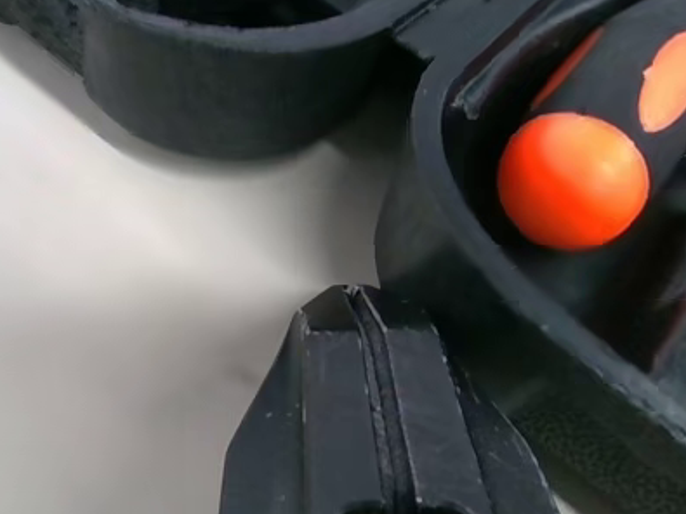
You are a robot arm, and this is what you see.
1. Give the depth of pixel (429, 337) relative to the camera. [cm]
Approximately 7.4 cm.
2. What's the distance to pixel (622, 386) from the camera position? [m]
Approximately 0.069 m.
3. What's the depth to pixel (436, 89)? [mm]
Approximately 90 mm.
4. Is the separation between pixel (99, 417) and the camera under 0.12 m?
Yes.
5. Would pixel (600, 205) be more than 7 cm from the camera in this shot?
Yes.
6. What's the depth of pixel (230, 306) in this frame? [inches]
Approximately 3.9 in.
